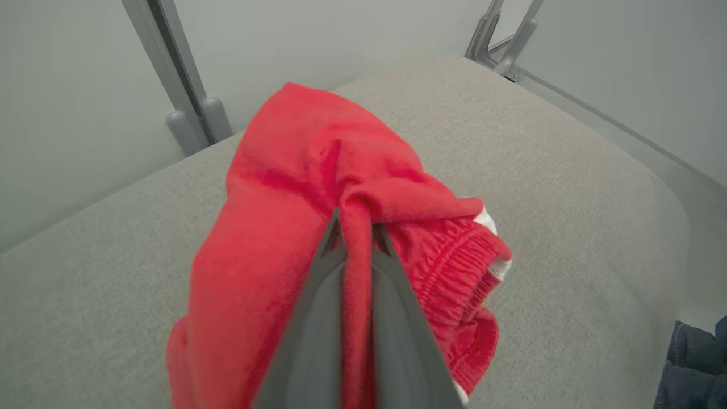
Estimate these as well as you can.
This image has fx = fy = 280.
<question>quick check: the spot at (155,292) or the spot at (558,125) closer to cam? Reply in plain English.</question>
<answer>Measured from the camera, the closer of the spot at (155,292) and the spot at (558,125) is the spot at (155,292).</answer>
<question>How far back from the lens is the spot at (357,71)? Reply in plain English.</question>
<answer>The spot at (357,71) lies at roughly 0.780 m from the camera.</answer>
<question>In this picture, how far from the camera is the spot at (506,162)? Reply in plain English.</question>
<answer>The z-distance from the camera to the spot at (506,162) is 0.348 m.</answer>
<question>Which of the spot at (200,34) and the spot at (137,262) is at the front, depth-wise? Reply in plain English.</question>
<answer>Of the spot at (200,34) and the spot at (137,262), nearest the camera position is the spot at (137,262).</answer>
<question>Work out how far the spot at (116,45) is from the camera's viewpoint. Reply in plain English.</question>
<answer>In camera coordinates, the spot at (116,45) has a depth of 0.404 m.</answer>
